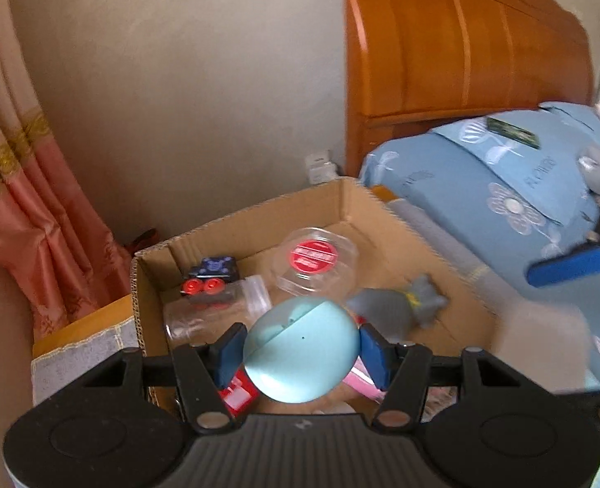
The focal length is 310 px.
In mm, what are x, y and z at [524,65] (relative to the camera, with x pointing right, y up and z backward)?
(818, 668, -756)

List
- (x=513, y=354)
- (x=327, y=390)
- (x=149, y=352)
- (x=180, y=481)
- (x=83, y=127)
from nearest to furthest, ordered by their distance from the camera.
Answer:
(x=180, y=481), (x=327, y=390), (x=149, y=352), (x=513, y=354), (x=83, y=127)

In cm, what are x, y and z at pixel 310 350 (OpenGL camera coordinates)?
(0.5, -4.8, -13.2)

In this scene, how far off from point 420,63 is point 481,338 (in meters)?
0.712

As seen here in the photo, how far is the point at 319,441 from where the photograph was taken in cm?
5.2

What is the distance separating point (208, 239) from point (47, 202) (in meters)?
0.390

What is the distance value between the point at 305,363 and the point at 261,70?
2.527 ft

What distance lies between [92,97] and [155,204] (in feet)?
1.214

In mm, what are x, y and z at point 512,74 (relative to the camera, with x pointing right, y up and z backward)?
(740, 605, -762)

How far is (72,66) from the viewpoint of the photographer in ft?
1.561

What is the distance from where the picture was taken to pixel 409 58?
2.056 feet

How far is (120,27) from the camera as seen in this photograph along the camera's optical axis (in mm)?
478

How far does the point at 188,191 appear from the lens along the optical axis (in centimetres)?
84.3

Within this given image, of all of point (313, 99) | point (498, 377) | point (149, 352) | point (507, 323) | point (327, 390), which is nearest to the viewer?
point (498, 377)

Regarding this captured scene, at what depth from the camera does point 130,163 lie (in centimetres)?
70.9

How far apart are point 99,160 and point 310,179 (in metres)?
0.646

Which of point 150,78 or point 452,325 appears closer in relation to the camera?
point 452,325

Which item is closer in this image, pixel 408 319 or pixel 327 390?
pixel 327 390

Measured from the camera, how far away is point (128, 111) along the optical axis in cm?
62.2

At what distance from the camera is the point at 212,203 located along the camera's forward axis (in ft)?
2.972

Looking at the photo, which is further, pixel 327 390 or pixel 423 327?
pixel 423 327

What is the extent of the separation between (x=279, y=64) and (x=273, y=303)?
0.672m

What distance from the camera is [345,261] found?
0.907 ft
